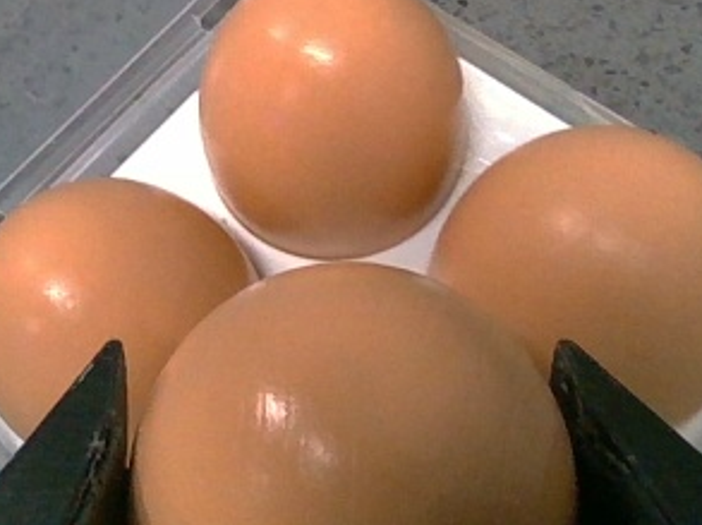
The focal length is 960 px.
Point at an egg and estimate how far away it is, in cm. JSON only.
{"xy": [351, 466], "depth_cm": 7.3}
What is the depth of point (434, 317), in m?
0.080
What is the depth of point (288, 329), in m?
0.080
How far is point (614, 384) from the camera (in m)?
0.092
